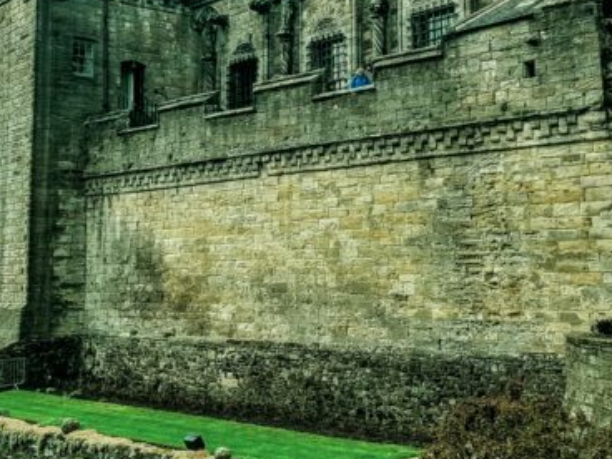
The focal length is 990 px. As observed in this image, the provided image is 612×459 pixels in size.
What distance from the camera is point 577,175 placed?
1728 cm

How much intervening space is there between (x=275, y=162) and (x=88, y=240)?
831 cm

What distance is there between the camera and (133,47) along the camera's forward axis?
3076cm

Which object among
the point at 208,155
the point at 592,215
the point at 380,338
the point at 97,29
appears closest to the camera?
the point at 592,215

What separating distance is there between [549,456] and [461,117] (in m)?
9.84

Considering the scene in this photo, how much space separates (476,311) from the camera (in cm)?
1863

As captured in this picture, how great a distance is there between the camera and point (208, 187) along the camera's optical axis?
24.8m

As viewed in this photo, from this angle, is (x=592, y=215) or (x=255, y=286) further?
(x=255, y=286)

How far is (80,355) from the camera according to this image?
28.5 metres

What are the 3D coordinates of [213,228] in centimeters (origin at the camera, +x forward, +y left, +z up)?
(2463, 230, 3)

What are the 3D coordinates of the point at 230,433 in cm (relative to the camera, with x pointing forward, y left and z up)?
(2041, 154, -408)

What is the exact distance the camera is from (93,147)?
2887 centimetres

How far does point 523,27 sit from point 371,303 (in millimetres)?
6357

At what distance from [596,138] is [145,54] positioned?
58.0ft

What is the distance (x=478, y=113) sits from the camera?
18.7 metres

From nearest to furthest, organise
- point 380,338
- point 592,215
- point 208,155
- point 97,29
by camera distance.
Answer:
1. point 592,215
2. point 380,338
3. point 208,155
4. point 97,29

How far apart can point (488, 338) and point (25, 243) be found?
15215 mm

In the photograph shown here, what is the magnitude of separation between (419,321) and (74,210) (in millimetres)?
13187

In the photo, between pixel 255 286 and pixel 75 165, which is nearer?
pixel 255 286

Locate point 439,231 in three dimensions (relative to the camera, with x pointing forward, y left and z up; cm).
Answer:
(1933, -259, -3)

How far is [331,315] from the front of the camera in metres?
21.4

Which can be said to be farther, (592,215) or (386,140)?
(386,140)

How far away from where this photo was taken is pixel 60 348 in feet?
92.5
